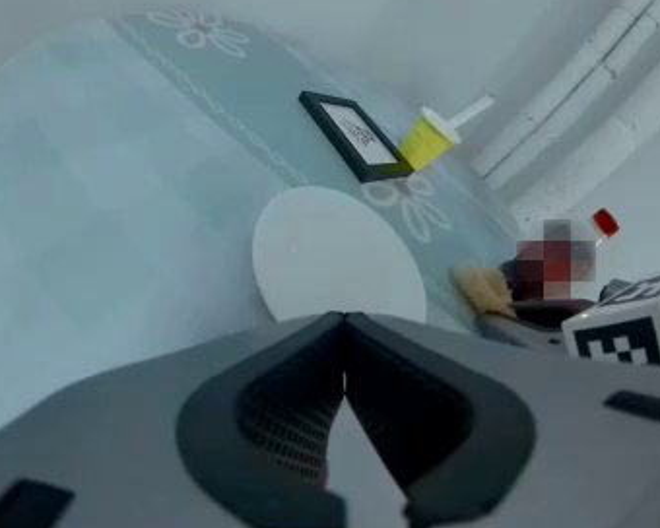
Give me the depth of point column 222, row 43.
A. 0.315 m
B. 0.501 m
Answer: A
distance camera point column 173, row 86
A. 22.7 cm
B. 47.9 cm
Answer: A
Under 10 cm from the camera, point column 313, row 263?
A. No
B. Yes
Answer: A
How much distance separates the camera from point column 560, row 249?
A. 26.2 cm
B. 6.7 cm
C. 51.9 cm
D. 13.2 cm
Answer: A
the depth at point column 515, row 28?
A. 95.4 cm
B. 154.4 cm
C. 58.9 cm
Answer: C
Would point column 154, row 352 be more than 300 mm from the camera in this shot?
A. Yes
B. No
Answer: B
